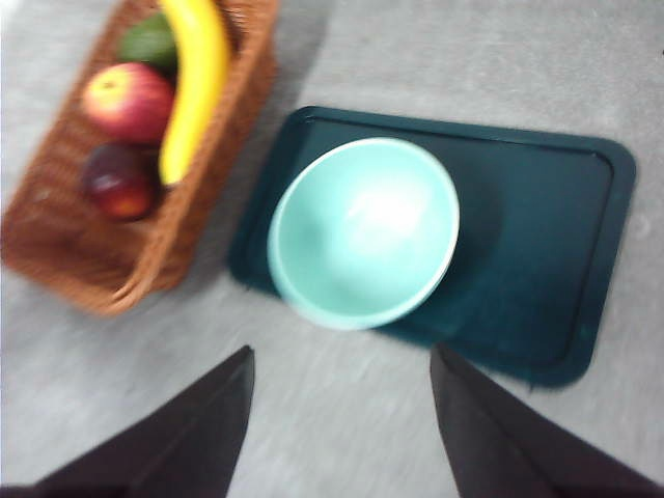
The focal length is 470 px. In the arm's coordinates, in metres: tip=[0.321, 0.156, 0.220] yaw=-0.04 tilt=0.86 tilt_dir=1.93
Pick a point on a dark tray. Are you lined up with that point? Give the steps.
Dark tray: at (538, 238)
Where the gripper would land if lowered vertically: (469, 411)
Gap right in the picture ≈ 0.054 m
Gap up in the picture ≈ 0.104 m
Picture right, in the arm's axes = (cos(yaw), sin(yaw)) = (cos(-0.04), sin(-0.04)) = (0.999, -0.040)
Picture up, in the arm's axes = (-sin(yaw), cos(yaw)) = (0.040, 0.999)
Move = gap right × picture right + gap up × picture up = 0.054 × (0.999, -0.040) + 0.104 × (0.040, 0.999) = (0.058, 0.102) m
Target = tip + move = (0.321, 0.156) + (0.058, 0.102) = (0.379, 0.258) m
Distance to move = √(0.058² + 0.102²) = 0.117 m
Lined up (within 0.02 m)? 0.117 ≥ 0.02, so no
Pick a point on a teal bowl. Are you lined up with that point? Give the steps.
Teal bowl: at (363, 233)
Where the gripper would land if lowered vertically: (469, 411)
Gap right in the picture ≈ -0.062 m
Gap up in the picture ≈ 0.124 m
Picture right, in the arm's axes = (cos(yaw), sin(yaw)) = (cos(-0.04), sin(-0.04)) = (0.999, -0.040)
Picture up, in the arm's axes = (-sin(yaw), cos(yaw)) = (0.040, 0.999)
Move = gap right × picture right + gap up × picture up = -0.062 × (0.999, -0.040) + 0.124 × (0.040, 0.999) = (-0.057, 0.126) m
Target = tip + move = (0.321, 0.156) + (-0.057, 0.126) = (0.264, 0.282) m
Distance to move = √((-0.057)² + 0.126²) = 0.138 m
Lined up (within 0.02 m)? 0.138 ≥ 0.02, so no
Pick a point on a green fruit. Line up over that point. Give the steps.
Green fruit: at (150, 42)
Where the gripper would land if lowered vertically: (469, 411)
Gap right in the picture ≈ -0.227 m
Gap up in the picture ≈ 0.301 m
Picture right, in the arm's axes = (cos(yaw), sin(yaw)) = (cos(-0.04), sin(-0.04)) = (0.999, -0.040)
Picture up, in the arm's axes = (-sin(yaw), cos(yaw)) = (0.040, 0.999)
Move = gap right × picture right + gap up × picture up = -0.227 × (0.999, -0.040) + 0.301 × (0.040, 0.999) = (-0.215, 0.310) m
Target = tip + move = (0.321, 0.156) + (-0.215, 0.310) = (0.106, 0.466) m
Distance to move = √((-0.215)² + 0.310²) = 0.377 m
Lined up before moving (within 0.02 m)? 0.377 ≥ 0.02, so no
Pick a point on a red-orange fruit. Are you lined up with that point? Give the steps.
Red-orange fruit: at (129, 102)
Where the gripper would land if lowered vertically: (469, 411)
Gap right in the picture ≈ -0.239 m
Gap up in the picture ≈ 0.240 m
Picture right, in the arm's axes = (cos(yaw), sin(yaw)) = (cos(-0.04), sin(-0.04)) = (0.999, -0.040)
Picture up, in the arm's axes = (-sin(yaw), cos(yaw)) = (0.040, 0.999)
Move = gap right × picture right + gap up × picture up = -0.239 × (0.999, -0.040) + 0.240 × (0.040, 0.999) = (-0.229, 0.249) m
Target = tip + move = (0.321, 0.156) + (-0.229, 0.249) = (0.092, 0.405) m
Distance to move = √((-0.229)² + 0.249²) = 0.338 m
Lined up (within 0.02 m)? 0.338 ≥ 0.02, so no
